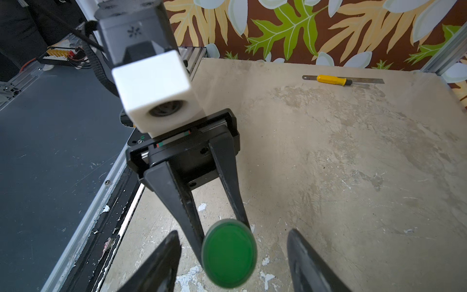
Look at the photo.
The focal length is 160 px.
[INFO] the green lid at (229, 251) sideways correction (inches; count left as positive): +0.1
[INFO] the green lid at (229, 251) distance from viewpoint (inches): 3.8
